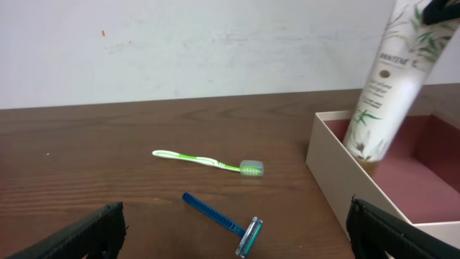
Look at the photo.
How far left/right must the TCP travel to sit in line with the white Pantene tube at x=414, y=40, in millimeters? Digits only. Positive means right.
+176
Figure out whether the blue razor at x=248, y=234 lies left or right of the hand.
right
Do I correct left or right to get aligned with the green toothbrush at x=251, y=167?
right
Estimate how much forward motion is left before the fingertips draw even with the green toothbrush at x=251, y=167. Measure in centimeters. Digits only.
22.3
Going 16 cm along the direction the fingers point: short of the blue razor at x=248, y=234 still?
No.
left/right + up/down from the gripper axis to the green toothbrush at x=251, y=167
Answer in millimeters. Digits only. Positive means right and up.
+31, -136
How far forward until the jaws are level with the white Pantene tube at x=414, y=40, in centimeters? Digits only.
16.6
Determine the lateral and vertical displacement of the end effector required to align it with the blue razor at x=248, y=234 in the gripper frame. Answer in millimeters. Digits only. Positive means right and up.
+19, -146
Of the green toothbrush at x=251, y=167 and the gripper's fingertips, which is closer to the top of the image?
The green toothbrush at x=251, y=167.
